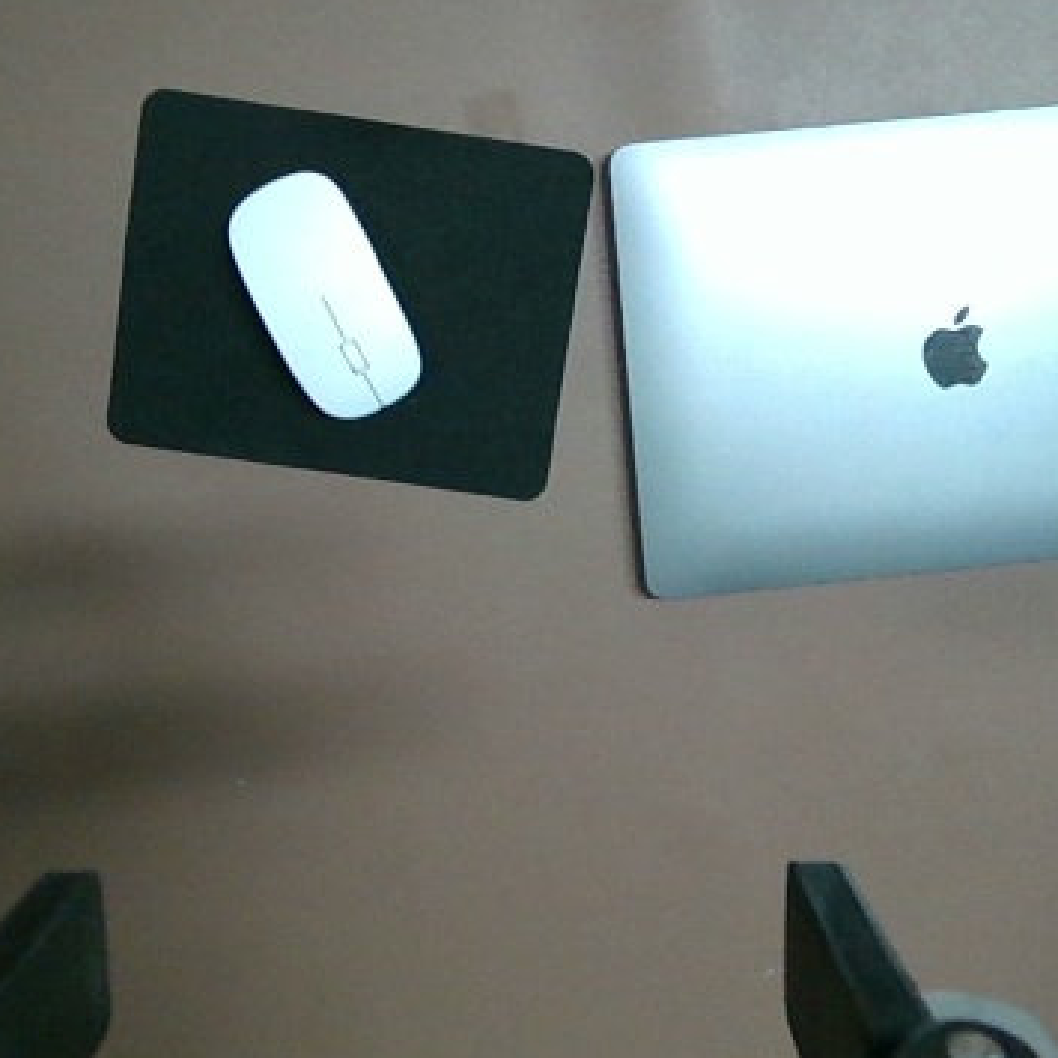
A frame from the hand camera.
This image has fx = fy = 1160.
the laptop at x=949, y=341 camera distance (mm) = 534
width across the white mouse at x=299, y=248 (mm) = 56
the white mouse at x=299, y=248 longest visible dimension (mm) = 110
